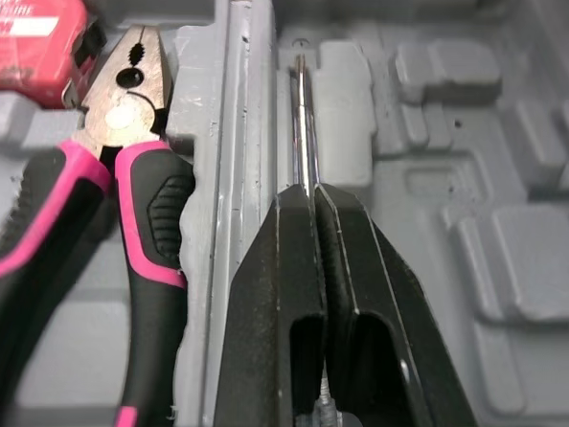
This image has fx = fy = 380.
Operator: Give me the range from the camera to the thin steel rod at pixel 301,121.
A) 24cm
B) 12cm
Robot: B)
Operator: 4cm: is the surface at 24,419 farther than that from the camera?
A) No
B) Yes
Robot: B)
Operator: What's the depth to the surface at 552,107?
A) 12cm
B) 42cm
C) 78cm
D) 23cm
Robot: A)
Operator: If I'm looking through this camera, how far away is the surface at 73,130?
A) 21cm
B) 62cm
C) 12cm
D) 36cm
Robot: C)
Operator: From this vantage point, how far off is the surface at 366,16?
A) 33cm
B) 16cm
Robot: B)
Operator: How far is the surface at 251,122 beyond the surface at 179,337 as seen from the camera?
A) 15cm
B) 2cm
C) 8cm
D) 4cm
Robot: B)
